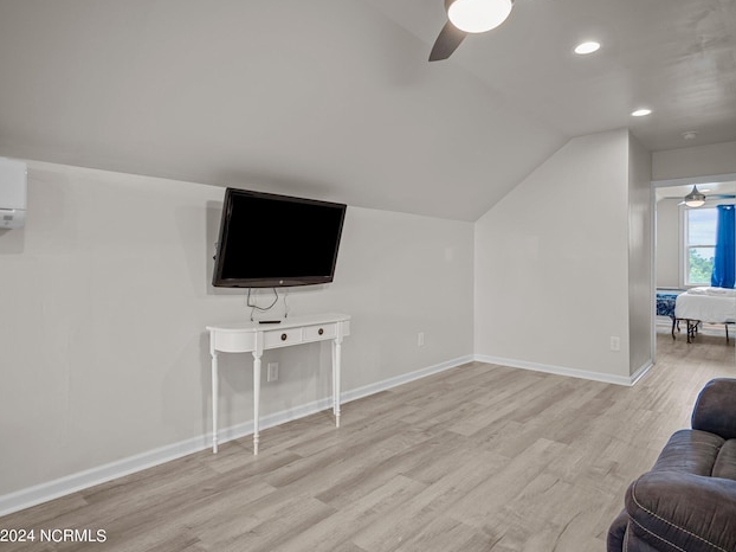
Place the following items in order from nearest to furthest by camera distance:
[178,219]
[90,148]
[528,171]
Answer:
1. [90,148]
2. [178,219]
3. [528,171]

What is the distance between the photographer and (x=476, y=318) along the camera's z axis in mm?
5408

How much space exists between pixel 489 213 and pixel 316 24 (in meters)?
3.55

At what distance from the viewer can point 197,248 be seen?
110 inches

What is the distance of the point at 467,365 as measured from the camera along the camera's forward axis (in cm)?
517

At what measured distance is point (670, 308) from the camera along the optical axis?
7.14 meters

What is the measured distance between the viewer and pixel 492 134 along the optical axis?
3891 mm

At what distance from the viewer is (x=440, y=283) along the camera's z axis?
4.89 metres

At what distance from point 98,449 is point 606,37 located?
3.67 meters

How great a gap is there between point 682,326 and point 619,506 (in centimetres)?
726

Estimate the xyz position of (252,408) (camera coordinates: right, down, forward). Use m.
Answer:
(-0.81, 0.92, 3.11)

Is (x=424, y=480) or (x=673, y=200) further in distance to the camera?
(x=673, y=200)

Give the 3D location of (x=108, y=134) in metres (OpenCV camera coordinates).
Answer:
(-1.30, -0.71, 2.22)

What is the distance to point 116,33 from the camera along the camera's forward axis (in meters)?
1.84

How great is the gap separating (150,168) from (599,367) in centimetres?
436

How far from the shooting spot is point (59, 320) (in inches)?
88.9

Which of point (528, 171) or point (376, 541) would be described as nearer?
point (376, 541)

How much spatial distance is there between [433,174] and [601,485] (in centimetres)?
267

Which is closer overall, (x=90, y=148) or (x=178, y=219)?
(x=90, y=148)

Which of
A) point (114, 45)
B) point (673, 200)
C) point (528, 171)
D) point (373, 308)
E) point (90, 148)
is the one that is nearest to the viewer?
point (114, 45)

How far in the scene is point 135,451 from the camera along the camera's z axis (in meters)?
2.54

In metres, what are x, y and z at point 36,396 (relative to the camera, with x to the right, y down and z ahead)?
(-1.63, 0.59, 2.18)

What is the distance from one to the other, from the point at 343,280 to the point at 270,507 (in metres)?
1.96
